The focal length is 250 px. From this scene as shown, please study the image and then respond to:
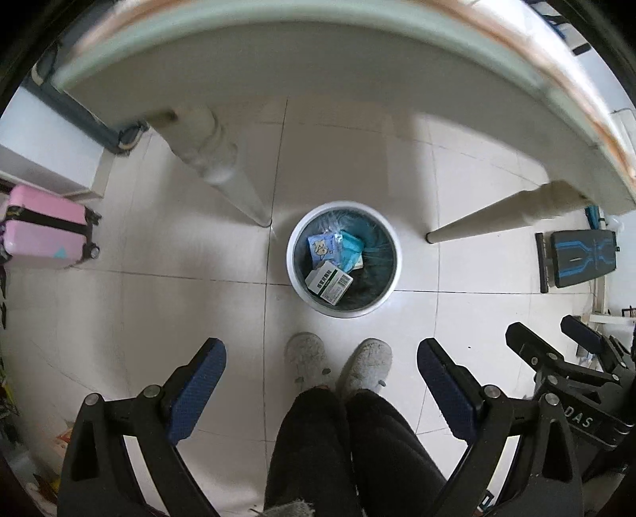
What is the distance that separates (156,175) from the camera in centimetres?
70.9

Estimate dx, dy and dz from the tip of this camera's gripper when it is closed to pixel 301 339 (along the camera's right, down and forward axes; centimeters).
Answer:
(-5.4, 17.0, 56.5)

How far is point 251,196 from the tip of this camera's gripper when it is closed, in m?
0.390

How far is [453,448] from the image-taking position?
77.0cm

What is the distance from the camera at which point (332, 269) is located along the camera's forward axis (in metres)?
0.525

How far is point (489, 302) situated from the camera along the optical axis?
31.05 inches

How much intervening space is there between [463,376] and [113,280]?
1.038 metres

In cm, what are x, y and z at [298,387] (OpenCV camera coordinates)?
(-6.2, 34.4, 65.5)

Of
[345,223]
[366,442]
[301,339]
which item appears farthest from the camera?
[301,339]

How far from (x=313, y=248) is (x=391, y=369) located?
1.610 ft

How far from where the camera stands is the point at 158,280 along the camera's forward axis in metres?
0.700

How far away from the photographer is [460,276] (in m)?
0.780

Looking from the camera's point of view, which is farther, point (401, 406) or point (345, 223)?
point (401, 406)

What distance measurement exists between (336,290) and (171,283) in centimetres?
55.8

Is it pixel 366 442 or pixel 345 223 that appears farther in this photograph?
pixel 345 223

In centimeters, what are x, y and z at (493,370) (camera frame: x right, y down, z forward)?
(74.0, 42.7, 78.4)

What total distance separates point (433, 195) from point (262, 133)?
64.8cm

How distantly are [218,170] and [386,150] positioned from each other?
2.245 feet

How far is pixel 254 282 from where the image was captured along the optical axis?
72.6 cm

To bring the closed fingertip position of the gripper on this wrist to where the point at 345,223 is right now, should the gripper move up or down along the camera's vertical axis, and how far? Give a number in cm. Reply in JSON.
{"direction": "up", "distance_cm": 15.0}

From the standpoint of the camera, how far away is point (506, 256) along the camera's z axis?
805 millimetres

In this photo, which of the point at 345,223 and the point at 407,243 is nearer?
the point at 345,223

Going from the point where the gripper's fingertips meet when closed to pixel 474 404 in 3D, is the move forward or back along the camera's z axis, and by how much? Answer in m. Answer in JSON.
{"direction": "back", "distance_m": 0.070}

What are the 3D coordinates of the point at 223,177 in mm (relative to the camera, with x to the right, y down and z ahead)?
(-135, -130, 304)

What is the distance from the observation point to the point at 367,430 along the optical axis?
42.8cm

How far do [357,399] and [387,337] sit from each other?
23.4cm

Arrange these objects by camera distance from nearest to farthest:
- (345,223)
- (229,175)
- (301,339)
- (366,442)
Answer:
(229,175) < (366,442) < (345,223) < (301,339)
